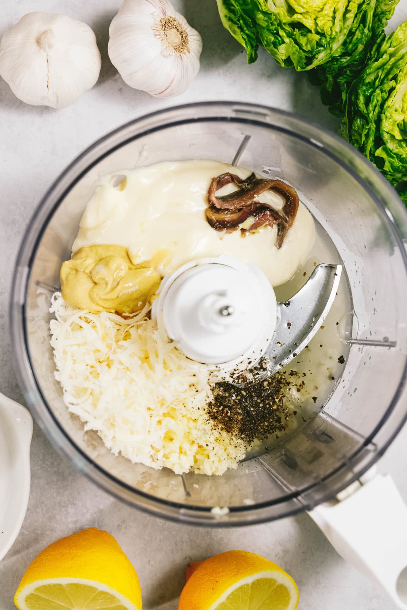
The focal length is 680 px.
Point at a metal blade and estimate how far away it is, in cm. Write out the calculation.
Position in the image: (296, 323)
Opposite edges: (243, 387), (339, 265)
Size in pixels = sqrt((339 - 243)**2 + (387 - 265)**2) = 155 px
Physical size ~ 8.1 cm
Distance = focal length * physical size / size in pixels = 680 * 8.1 / 155 = 35.5 cm
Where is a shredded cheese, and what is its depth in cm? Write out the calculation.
Position in the image: (138, 391)
Opposite edges: (50, 310), (224, 469)
Size in pixels = sqrt((224 - 50)**2 + (469 - 310)**2) = 236 px
Physical size ~ 11.5 cm
Distance = focal length * physical size / size in pixels = 680 * 11.5 / 236 = 33.1 cm
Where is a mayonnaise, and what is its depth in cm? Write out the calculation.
Position in the image: (183, 221)
Opposite edges: (88, 201), (312, 244)
Size in pixels = sqrt((312 - 88)**2 + (244 - 201)**2) = 228 px
Physical size ~ 11.3 cm
Distance = focal length * physical size / size in pixels = 680 * 11.3 / 228 = 33.7 cm
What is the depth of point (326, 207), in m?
0.35
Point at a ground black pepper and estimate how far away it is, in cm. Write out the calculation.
Position in the image: (251, 407)
Opposite edges: (207, 414), (284, 402)
Size in pixels = sqrt((284 - 207)**2 + (414 - 402)**2) = 78 px
Physical size ~ 4.0 cm
Distance = focal length * physical size / size in pixels = 680 * 4.0 / 78 = 34.9 cm
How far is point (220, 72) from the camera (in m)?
0.37
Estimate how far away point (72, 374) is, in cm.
32.8
